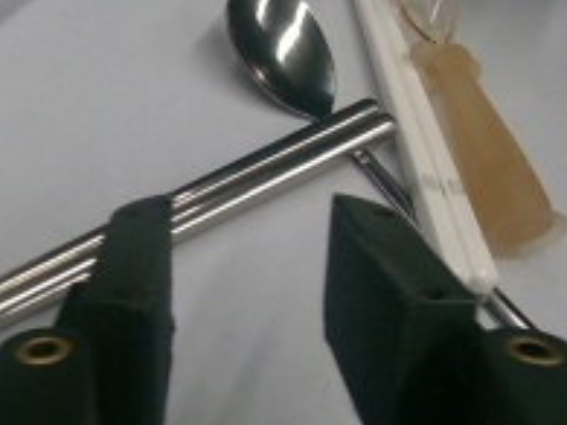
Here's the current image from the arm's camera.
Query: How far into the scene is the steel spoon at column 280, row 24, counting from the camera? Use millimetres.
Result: 208 mm
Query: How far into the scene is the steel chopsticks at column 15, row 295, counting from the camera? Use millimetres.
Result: 143 mm
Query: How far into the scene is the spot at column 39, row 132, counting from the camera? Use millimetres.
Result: 175 mm
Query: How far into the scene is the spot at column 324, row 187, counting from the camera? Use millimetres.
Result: 186 mm
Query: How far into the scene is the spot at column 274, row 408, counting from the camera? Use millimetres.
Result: 142 mm
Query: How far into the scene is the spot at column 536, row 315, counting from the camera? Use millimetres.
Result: 173 mm
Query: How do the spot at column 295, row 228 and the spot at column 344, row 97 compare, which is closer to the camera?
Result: the spot at column 295, row 228
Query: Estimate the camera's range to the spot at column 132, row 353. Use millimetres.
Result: 73 mm
